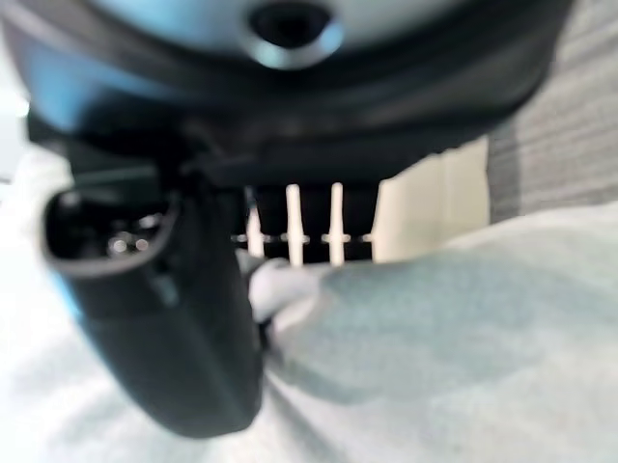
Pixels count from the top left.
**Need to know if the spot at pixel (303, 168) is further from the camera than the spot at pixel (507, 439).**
no

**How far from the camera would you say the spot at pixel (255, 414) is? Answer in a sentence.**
The camera is 4.7 inches from the spot at pixel (255, 414).

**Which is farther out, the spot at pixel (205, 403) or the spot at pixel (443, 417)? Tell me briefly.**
Probably the spot at pixel (443, 417).

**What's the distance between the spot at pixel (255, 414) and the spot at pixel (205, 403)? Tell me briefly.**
About 1.2 inches, straight-line.

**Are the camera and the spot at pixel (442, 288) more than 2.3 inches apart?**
yes

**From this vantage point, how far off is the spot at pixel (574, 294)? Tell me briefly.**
About 5.0 inches from the camera.

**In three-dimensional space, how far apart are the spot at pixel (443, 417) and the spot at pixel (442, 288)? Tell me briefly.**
Somewhere around 2.2 inches.

